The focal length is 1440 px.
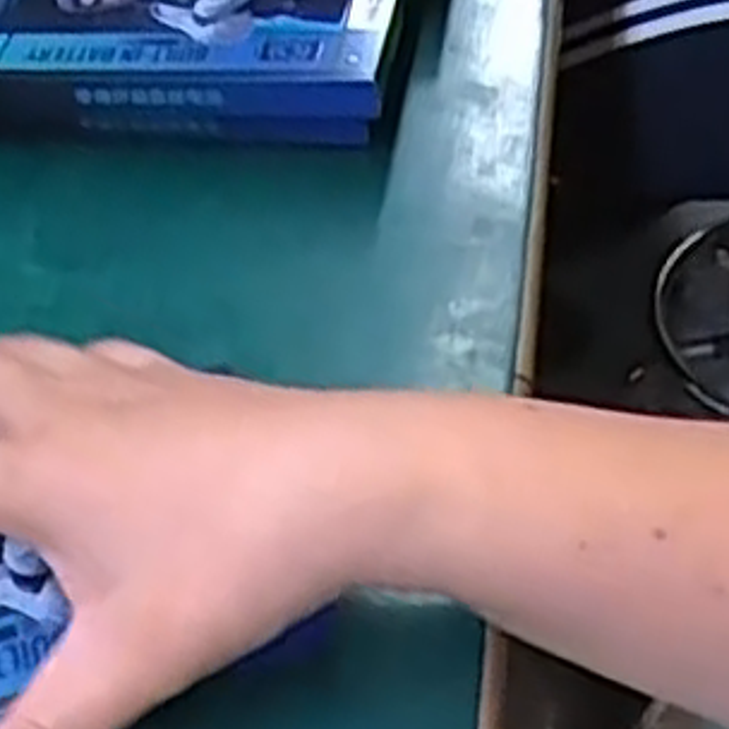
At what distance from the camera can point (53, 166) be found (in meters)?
0.531

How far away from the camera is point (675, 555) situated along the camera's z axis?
318 mm

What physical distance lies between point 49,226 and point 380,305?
12.8cm

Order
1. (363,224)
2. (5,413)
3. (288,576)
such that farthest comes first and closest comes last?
(363,224)
(5,413)
(288,576)

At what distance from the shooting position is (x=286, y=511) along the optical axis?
12.35 inches

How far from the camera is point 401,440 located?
1.065ft

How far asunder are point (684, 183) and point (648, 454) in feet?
2.445

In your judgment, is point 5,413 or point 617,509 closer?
point 617,509

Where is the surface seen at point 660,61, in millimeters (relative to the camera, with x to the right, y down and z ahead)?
(203, -209, 993)

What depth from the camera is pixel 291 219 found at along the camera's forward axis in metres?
0.498

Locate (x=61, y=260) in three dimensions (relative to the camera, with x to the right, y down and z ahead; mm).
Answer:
(-106, -36, 494)

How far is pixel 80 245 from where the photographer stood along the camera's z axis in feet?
1.632

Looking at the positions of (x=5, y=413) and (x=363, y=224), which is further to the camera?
(x=363, y=224)

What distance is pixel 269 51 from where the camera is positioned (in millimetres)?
509

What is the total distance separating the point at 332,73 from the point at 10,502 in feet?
0.733

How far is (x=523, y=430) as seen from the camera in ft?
1.091

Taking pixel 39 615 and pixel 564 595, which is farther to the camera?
pixel 39 615

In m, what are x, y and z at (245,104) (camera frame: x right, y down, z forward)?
(-0.042, -0.092, 0.505)

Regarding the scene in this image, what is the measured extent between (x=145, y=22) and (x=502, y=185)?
0.150 meters

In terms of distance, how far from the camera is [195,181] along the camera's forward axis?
1.704 ft

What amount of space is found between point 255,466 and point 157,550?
0.029m

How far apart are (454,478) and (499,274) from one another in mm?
157

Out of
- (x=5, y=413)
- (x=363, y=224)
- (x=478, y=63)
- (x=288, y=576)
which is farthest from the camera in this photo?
(x=478, y=63)
